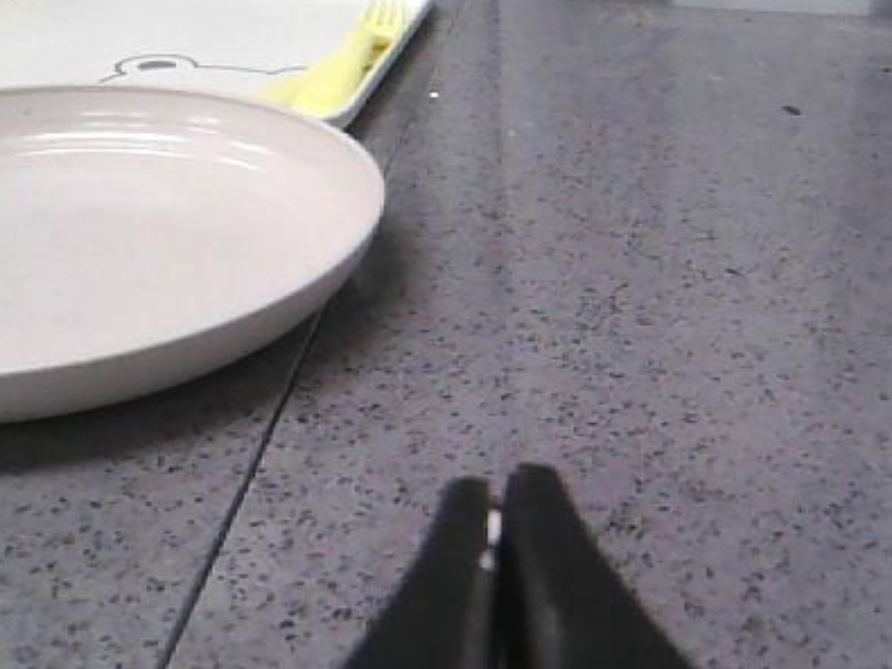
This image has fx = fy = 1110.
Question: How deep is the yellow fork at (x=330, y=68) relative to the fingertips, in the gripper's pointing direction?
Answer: 39.1 centimetres

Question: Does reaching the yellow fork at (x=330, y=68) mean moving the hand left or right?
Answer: left

